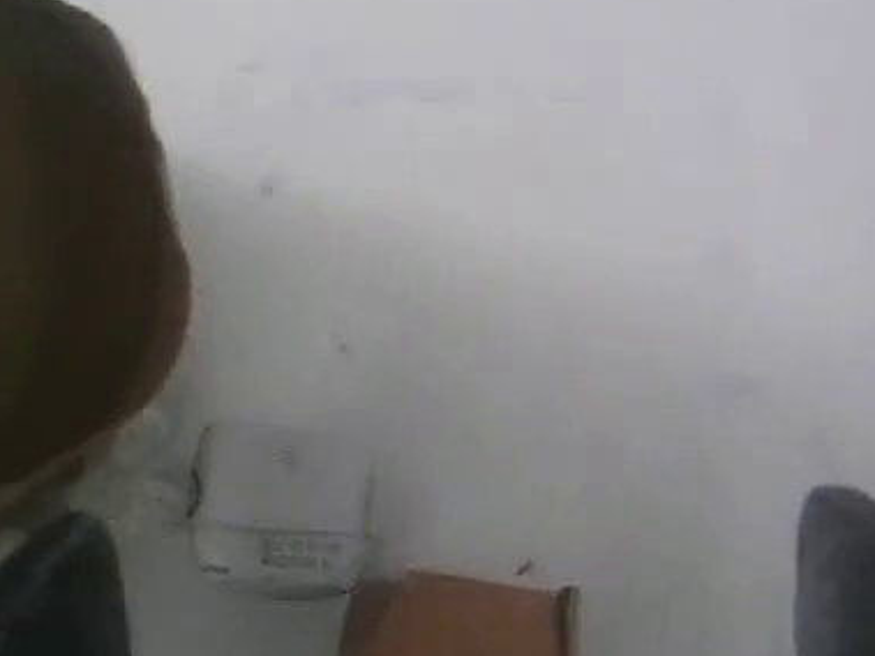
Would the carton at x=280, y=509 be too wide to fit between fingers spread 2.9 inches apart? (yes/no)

no

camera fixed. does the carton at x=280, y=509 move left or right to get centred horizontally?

right

